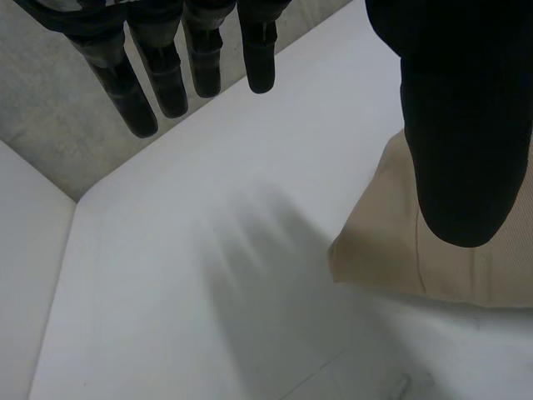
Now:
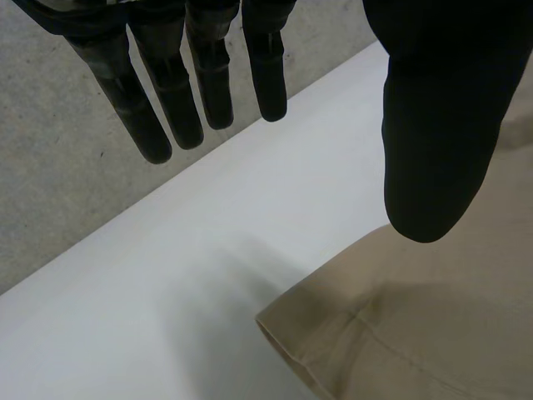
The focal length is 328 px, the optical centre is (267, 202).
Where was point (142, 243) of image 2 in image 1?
[241, 122]
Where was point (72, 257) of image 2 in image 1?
[175, 136]
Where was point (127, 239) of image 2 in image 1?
[224, 119]
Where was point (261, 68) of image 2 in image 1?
moved
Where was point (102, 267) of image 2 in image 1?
[207, 141]
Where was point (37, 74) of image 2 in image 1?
out of view
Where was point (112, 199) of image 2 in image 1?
hidden
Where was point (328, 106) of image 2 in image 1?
out of view
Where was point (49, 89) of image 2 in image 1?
out of view
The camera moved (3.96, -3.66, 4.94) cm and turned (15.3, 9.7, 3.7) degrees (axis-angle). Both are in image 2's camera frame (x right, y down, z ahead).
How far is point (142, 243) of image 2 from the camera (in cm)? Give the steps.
In image 1: (241, 122)
Lens distortion: small
Without the rotation = (241, 122) rotated by (-15.3, -9.7, -3.7) degrees = (183, 214)
Disparity in x = 183 - 142 = 41 px
Pixels from centre = 183 - 267 = -84 px
Depth = (focal length × move right - pixels from centre × move ahead) / disparity = (328 × 3.96 - (-84) × 4.94) / 41 = (1298.88 - (-414.96)) / 41 = 1713.84 / 41 = 41.8 cm
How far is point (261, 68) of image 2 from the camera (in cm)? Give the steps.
In image 1: it moved, so can't triangulate
Estimated depth ≈ 14.2 cm
